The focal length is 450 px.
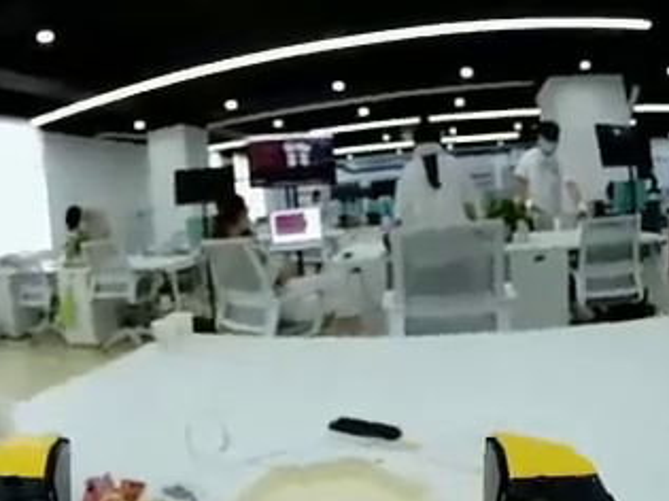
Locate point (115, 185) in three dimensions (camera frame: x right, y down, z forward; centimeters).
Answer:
(-300.1, -88.9, 564.0)

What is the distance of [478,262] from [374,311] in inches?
46.53

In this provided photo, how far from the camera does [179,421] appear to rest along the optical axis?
70.3 centimetres

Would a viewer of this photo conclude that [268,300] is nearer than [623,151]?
Yes

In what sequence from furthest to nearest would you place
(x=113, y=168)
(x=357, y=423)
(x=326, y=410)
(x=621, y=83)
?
(x=113, y=168) → (x=621, y=83) → (x=326, y=410) → (x=357, y=423)

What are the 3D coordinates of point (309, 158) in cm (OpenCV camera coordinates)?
(-17.0, -63.6, 305.6)

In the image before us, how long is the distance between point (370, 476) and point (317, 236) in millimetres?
2670

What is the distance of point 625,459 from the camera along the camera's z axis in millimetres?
451

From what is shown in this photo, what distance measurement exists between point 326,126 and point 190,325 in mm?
4080

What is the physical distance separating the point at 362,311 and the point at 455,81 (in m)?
3.353

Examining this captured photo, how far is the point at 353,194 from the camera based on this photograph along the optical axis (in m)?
4.899

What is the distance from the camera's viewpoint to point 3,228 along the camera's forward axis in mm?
4209

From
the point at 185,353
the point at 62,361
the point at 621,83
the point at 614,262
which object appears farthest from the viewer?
the point at 621,83

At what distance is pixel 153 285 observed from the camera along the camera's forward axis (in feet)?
12.596

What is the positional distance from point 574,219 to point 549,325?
1.446 meters

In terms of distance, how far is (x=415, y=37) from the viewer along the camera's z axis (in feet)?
12.770

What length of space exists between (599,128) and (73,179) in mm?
5907

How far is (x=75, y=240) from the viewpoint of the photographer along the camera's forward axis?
384.2 cm

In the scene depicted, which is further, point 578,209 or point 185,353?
point 578,209

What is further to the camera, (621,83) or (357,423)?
(621,83)

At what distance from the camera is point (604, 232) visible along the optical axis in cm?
251.4

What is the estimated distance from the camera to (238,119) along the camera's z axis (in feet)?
16.322

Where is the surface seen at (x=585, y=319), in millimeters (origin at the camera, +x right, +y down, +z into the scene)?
(1710, 472, 2690)
